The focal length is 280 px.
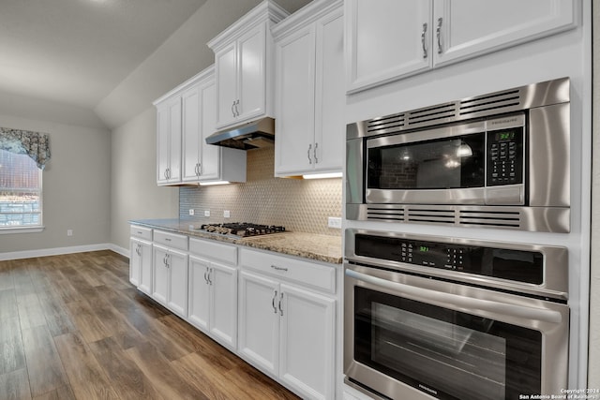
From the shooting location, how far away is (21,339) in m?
2.51

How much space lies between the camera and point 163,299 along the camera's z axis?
118 inches

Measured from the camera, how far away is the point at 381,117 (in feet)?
4.42

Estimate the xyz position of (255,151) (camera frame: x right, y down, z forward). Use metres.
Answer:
(-0.47, -0.52, 3.03)

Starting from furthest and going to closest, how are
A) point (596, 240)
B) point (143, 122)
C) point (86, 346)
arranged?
point (143, 122) > point (86, 346) > point (596, 240)

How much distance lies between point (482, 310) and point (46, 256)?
7527 millimetres

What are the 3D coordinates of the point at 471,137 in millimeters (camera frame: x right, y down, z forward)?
(651, -239, 1082)

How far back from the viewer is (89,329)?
271 cm

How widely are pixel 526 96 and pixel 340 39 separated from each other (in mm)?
1233

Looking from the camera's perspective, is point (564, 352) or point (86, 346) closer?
point (564, 352)

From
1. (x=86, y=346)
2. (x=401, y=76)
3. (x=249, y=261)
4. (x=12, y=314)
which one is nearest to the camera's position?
(x=401, y=76)

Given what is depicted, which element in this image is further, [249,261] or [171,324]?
[171,324]

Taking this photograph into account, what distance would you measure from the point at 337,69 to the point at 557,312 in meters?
1.66

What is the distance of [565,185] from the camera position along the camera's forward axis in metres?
0.90

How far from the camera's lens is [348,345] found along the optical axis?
1454mm

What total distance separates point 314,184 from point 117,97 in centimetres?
463

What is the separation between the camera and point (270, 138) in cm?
246

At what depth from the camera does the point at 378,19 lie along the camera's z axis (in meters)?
1.35

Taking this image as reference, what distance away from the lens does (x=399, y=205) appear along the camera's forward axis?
128 centimetres

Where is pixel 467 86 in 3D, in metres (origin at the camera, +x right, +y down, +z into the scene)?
(0.66, -0.44, 1.11)

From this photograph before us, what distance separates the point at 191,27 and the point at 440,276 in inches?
131

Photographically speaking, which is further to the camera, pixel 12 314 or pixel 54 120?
pixel 54 120

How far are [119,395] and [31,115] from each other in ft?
20.5
